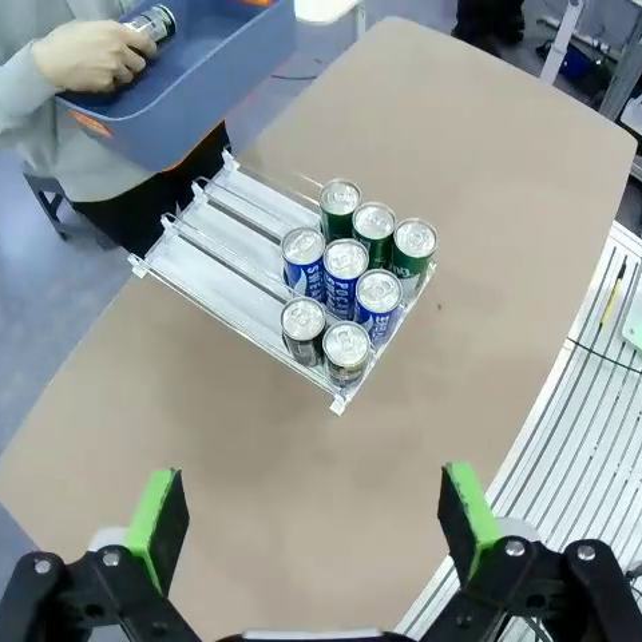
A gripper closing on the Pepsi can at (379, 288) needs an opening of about 1.8 inches.
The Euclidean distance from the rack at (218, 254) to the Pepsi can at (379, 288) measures 11.2 inches.
